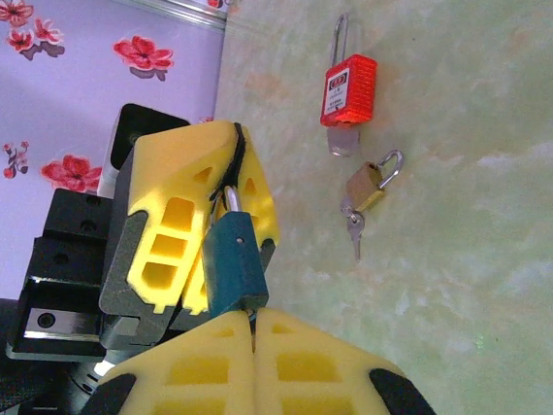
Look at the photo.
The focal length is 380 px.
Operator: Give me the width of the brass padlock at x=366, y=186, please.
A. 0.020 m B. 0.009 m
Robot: A
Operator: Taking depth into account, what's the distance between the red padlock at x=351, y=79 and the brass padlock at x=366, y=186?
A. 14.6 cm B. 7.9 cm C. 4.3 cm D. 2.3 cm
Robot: B
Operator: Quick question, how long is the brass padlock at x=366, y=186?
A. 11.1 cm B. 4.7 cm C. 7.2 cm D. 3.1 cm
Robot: B
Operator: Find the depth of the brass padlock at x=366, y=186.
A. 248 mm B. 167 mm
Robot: A
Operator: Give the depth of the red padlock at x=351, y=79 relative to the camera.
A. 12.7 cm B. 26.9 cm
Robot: B
